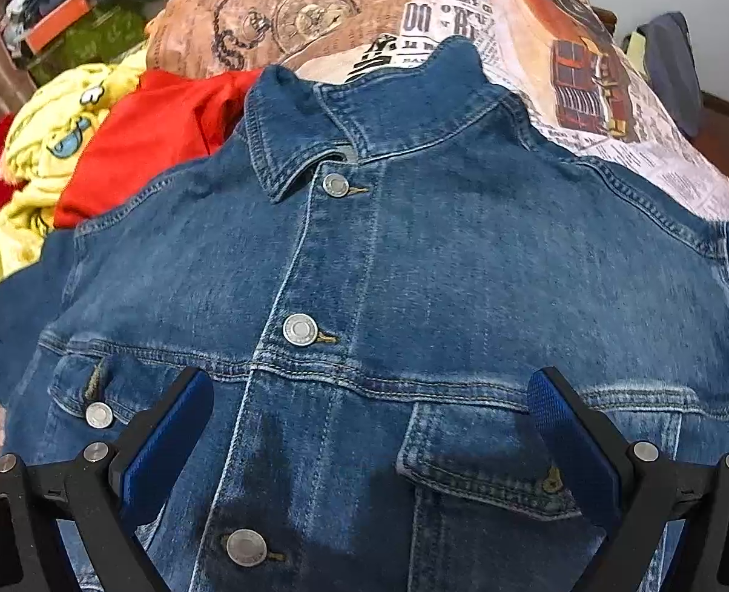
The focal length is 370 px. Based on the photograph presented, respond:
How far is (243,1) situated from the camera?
40.5cm

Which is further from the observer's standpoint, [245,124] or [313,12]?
[313,12]

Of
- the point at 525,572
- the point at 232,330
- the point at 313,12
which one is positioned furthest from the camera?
the point at 313,12

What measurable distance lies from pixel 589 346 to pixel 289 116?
0.757ft

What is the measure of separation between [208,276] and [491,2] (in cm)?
46.3

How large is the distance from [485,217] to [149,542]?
24.3 centimetres

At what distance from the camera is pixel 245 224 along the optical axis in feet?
0.735

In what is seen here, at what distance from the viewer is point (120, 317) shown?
0.194 m

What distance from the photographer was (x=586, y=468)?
2.85 inches

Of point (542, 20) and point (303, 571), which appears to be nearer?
point (303, 571)

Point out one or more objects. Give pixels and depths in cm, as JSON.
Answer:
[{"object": "blue denim jacket", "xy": [410, 292], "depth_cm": 18.3}]

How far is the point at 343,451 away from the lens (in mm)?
143

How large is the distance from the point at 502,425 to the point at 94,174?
1.371 ft

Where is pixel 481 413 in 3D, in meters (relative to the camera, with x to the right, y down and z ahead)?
(0.048, 0.049, 0.146)

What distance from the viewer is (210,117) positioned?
0.924 ft

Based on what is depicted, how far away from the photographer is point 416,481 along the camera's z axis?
13.4cm

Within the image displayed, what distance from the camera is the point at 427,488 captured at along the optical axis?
0.433 feet

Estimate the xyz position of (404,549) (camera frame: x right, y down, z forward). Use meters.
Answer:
(0.015, 0.099, 0.121)
